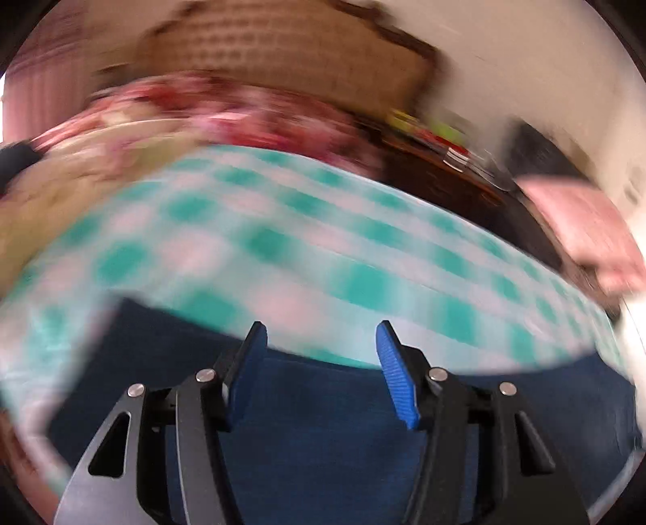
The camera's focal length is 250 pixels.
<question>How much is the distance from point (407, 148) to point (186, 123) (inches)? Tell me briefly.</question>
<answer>About 32.0 inches.</answer>
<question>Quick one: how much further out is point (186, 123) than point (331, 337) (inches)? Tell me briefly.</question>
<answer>13.2 inches more distance.</answer>
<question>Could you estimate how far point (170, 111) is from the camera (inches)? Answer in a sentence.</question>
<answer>Point (170, 111) sits about 29.6 inches away.</answer>
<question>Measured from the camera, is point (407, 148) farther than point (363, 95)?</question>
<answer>Nope</answer>
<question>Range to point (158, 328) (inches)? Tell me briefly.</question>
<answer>Somewhere near 6.1 inches.</answer>
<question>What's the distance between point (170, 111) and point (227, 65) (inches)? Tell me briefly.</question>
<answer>Roughly 27.3 inches.</answer>
